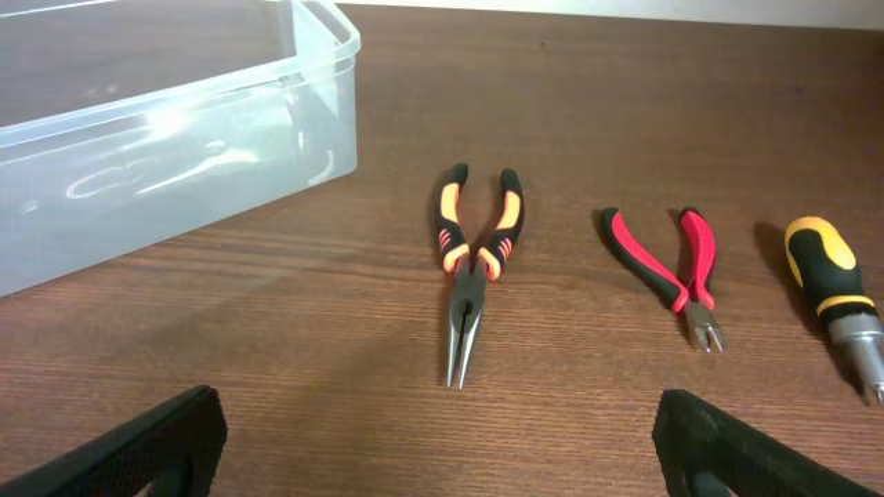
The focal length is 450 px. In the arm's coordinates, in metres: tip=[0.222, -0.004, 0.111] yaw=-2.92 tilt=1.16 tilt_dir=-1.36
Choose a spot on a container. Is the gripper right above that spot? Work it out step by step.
Container: at (180, 98)
Going straight down, the gripper lands: below the image
Error right in the image ≈ -0.129 m
Error up in the image ≈ 0.164 m
Image right, in the arm's axes = (cos(yaw), sin(yaw)) = (cos(-2.92), sin(-2.92)) = (-0.976, -0.220)
Image up, in the arm's axes = (-sin(yaw), cos(yaw)) = (0.220, -0.976)
Move = error right × image right + error up × image up = -0.129 × (-0.976, -0.220) + 0.164 × (0.220, -0.976) = (0.162, -0.132) m
Target = tip + move = (0.222, -0.004) + (0.162, -0.132) = (0.384, -0.136) m
Length of the move = √(0.162² + (-0.132)²) = 0.209 m
Lined up (within 0.02 m)? 0.209 ≥ 0.02, so no
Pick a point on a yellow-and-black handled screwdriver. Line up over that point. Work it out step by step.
Yellow-and-black handled screwdriver: at (818, 250)
Going straight down, the gripper lands: below the image
Error right in the image ≈ 0.229 m
Error up in the image ≈ 0.140 m
Image right, in the arm's axes = (cos(yaw), sin(yaw)) = (cos(-2.92), sin(-2.92)) = (-0.976, -0.220)
Image up, in the arm's axes = (-sin(yaw), cos(yaw)) = (0.220, -0.976)
Move = error right × image right + error up × image up = 0.229 × (-0.976, -0.220) + 0.140 × (0.220, -0.976) = (-0.193, -0.187) m
Target = tip + move = (0.222, -0.004) + (-0.193, -0.187) = (0.029, -0.191) m
Length of the move = √((-0.193)² + (-0.187)²) = 0.269 m
Lined up before moving (within 0.02 m)? 0.269 ≥ 0.02, so no
